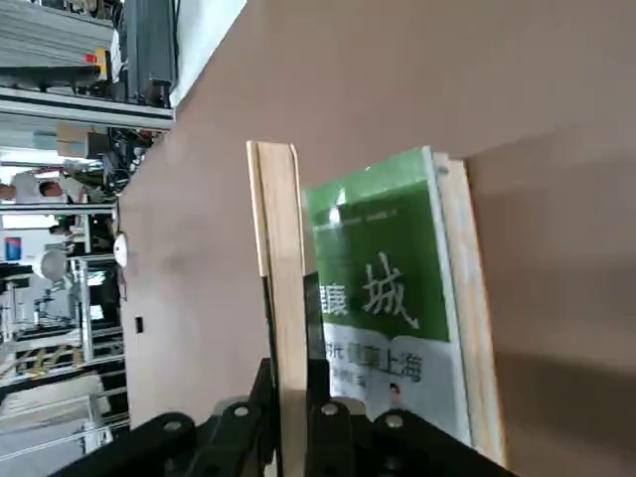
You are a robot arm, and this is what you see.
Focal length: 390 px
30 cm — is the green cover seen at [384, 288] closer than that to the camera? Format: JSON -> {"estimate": true}
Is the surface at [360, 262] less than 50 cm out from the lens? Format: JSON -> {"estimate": true}
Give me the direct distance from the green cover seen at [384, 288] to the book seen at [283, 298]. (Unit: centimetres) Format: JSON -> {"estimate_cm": 13.7}
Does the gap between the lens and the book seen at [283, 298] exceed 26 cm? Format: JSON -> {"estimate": false}
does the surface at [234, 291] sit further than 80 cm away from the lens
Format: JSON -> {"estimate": false}
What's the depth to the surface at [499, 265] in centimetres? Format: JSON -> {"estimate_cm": 23.3}
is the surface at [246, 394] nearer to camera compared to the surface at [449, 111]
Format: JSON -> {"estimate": false}
